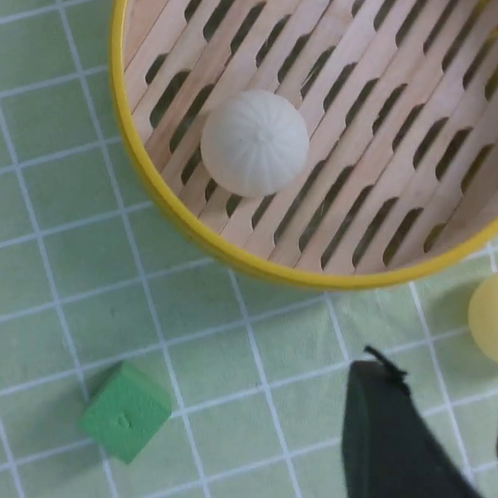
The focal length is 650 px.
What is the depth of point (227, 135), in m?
0.303
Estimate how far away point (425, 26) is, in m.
0.343
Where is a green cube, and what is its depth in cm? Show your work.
Location: (129, 410)
Opposite edges: (100, 389), (153, 435)
Span in pixels = √((153 - 100)² + (435 - 389)²) = 70 px
Real span ≈ 3.5 cm
Distance = focal length × real span / span in pixels = 650 × 3.5 / 70 = 32.5 cm
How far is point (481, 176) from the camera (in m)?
0.344
